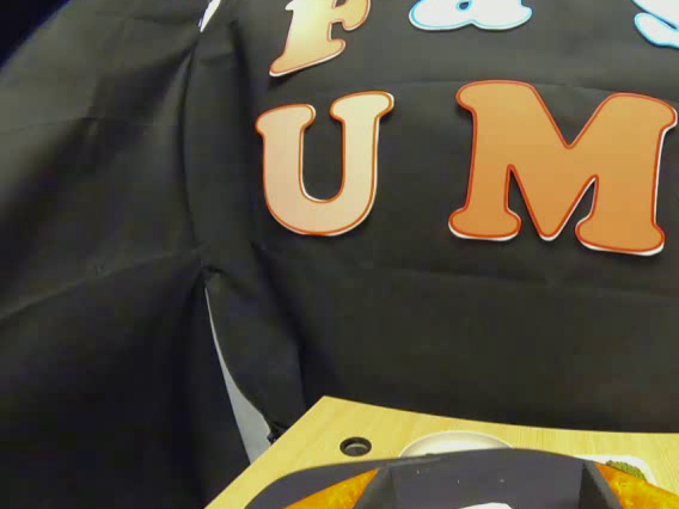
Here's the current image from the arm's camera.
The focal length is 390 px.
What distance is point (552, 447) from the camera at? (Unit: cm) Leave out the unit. 48.8
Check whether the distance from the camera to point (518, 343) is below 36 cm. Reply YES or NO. NO.
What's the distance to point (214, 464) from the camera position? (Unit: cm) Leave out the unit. 95.6
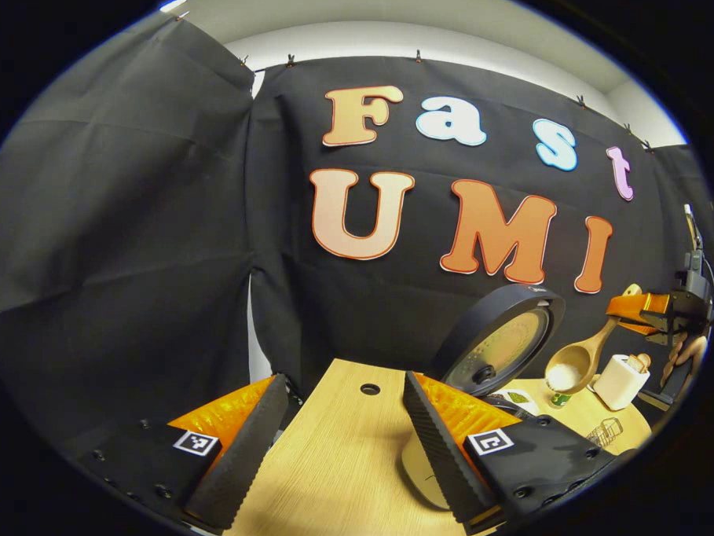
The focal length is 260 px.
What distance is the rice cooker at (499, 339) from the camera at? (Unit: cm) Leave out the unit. 31.4
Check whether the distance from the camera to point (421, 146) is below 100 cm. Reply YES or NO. YES.
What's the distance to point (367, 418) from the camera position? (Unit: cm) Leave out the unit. 50.7
